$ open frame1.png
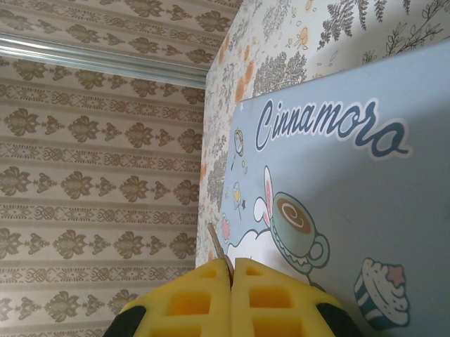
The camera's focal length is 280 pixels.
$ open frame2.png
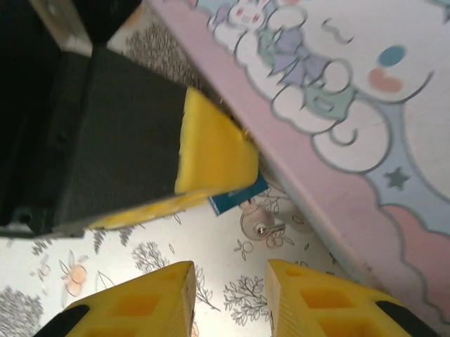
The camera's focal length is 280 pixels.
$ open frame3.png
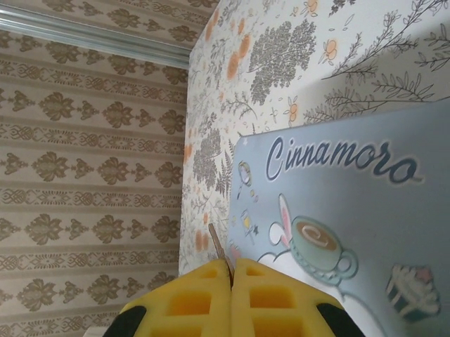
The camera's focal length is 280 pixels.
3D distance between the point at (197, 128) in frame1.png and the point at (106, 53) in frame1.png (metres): 0.299
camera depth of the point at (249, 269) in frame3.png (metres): 0.083
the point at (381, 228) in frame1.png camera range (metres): 0.066
